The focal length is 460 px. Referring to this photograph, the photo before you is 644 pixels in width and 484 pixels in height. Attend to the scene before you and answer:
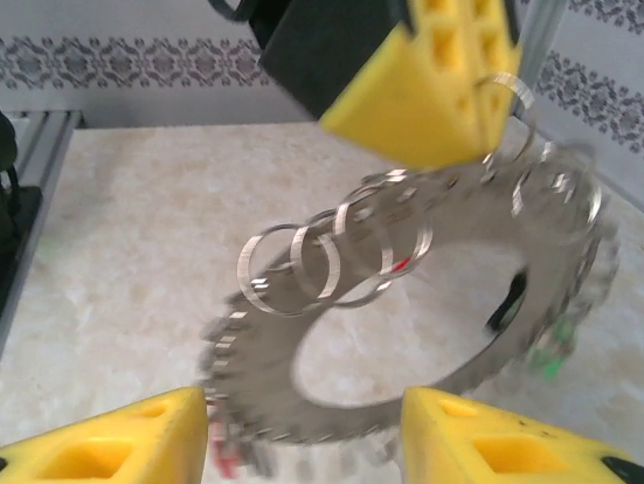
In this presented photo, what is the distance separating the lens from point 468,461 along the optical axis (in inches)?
2.53

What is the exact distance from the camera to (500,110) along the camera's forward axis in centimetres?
12.0

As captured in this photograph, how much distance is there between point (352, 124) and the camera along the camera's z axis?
11.8 cm

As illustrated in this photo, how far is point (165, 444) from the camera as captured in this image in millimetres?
69

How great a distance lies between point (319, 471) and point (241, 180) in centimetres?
35.7

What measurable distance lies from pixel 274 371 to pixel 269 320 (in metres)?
0.020

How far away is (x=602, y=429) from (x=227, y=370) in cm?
33.5

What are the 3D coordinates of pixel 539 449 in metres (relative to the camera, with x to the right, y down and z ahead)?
(0.033, 0.031, 0.070)

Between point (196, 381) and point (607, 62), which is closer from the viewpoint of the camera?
point (196, 381)

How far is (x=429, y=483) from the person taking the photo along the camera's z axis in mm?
77

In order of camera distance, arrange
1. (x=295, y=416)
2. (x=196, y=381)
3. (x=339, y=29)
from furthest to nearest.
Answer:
(x=196, y=381)
(x=295, y=416)
(x=339, y=29)

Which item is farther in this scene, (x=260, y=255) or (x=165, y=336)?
(x=260, y=255)

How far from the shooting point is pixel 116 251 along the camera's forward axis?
437 millimetres

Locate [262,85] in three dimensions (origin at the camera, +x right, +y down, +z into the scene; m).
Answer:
(-0.094, -0.244, 0.713)

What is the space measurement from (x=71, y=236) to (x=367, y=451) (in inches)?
13.53

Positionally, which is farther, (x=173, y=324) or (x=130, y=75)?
(x=130, y=75)

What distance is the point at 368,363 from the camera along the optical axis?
370mm

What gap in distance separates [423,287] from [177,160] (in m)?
0.346

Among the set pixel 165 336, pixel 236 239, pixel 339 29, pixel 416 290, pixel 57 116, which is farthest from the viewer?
pixel 57 116

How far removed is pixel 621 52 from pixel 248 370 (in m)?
0.744

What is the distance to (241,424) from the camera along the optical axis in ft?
0.469

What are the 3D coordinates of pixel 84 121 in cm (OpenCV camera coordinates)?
(-35.8, -18.3, 67.3)

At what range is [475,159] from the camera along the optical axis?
0.116 metres
